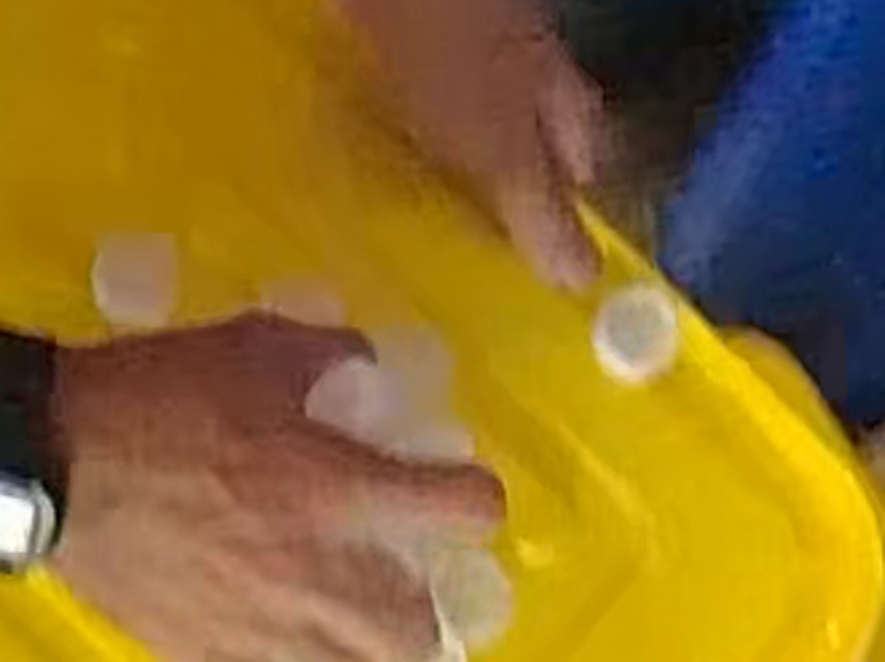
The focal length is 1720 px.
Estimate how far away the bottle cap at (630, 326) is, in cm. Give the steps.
Edges: (635, 282), (635, 383)
True size: about 3.4 cm
Size in the image = 383 - 282 = 101 px
Depth = focal length * true size / size in the image = 1720 * 3.4 / 101 = 57.9 cm
